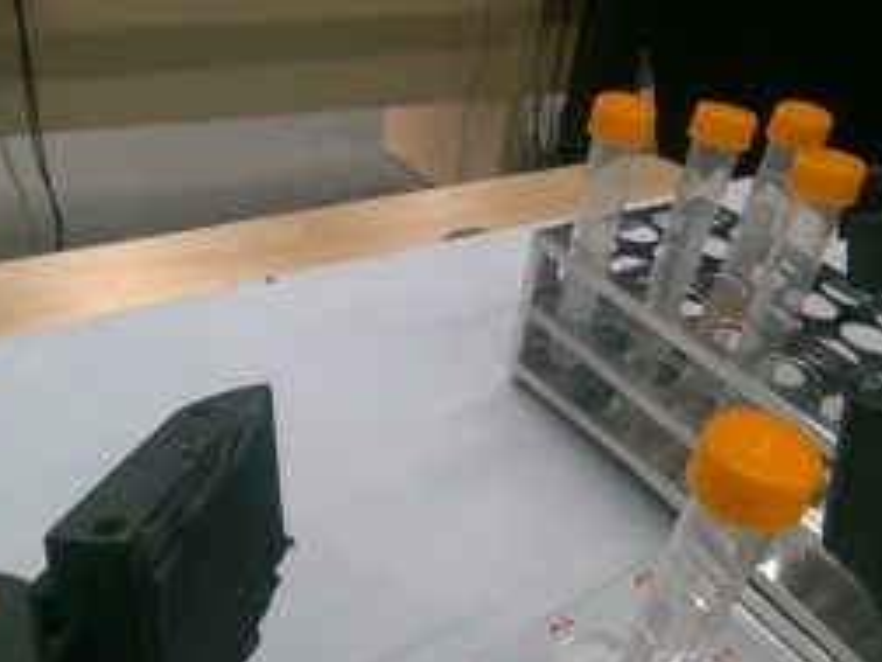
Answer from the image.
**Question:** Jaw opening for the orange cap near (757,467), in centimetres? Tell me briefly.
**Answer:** 2.0 cm or so.

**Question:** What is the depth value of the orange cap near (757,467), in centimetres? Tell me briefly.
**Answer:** Somewhere near 12.6 cm.

